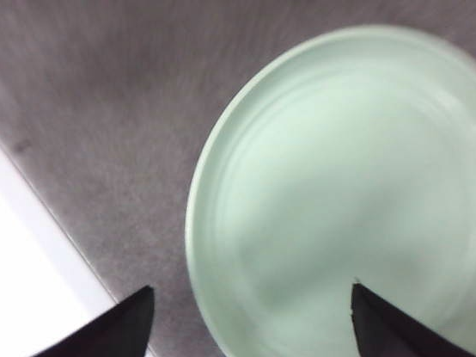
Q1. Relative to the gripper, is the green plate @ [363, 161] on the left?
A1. No

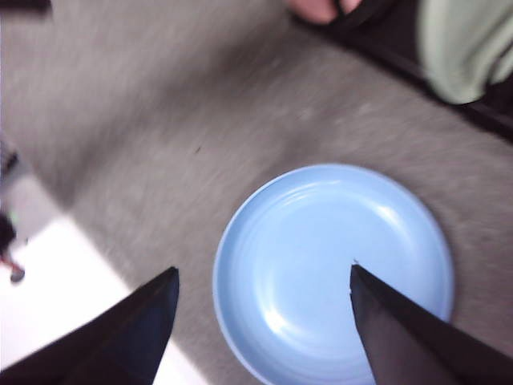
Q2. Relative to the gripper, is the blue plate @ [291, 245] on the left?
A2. No

